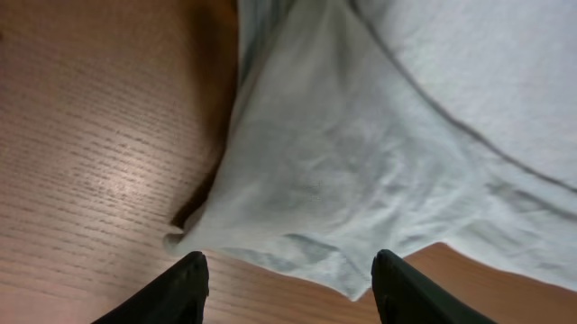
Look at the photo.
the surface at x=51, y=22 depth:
0.127 meters.
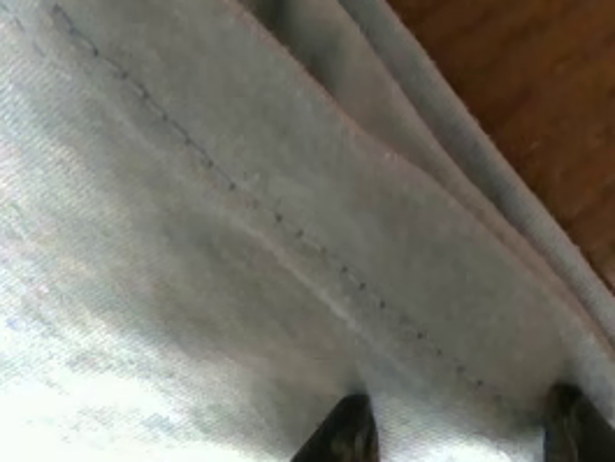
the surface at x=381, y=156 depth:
0.085 meters.
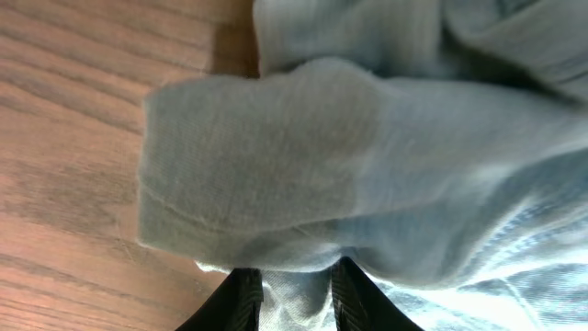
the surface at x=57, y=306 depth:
0.138 meters.
